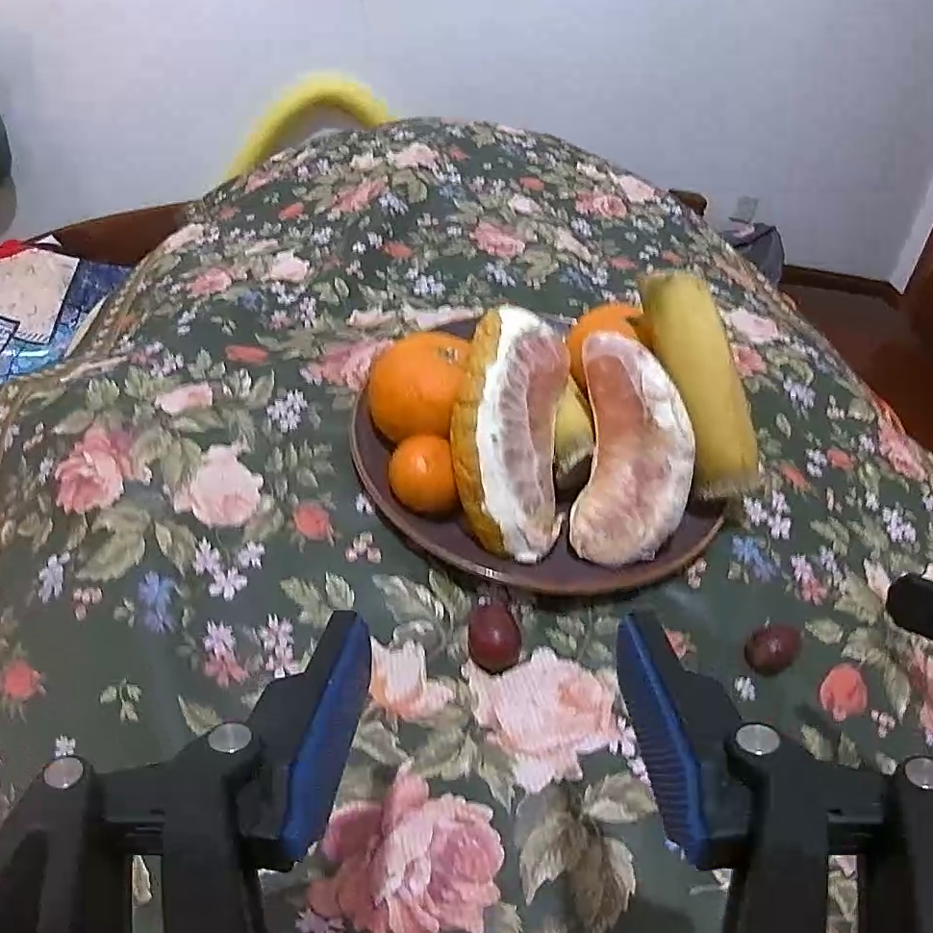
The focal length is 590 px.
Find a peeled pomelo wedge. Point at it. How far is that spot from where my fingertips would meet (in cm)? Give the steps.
Where the fingertips would meet: at (496, 629), depth: about 13.1 cm
Peeled pomelo wedge: at (631, 503), depth: about 24.6 cm
Forward = object depth - fingertip depth = 24.6 - 13.1 = 11.5 cm
Right of the fingertips: about 5.7 cm
Down from the fingertips: about -2.3 cm
Distance = sqrt(forward^2 + right^2 + down^2) = sqrt(11.5^2 + 5.7^2 + (-2.3)^2) = 13.0 cm
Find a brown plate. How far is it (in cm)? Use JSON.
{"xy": [562, 573], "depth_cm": 24.3}
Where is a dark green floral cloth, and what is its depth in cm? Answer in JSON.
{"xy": [145, 525], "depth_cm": 22.2}
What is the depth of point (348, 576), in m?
0.233
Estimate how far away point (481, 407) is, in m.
0.240
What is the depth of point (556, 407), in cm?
27.5
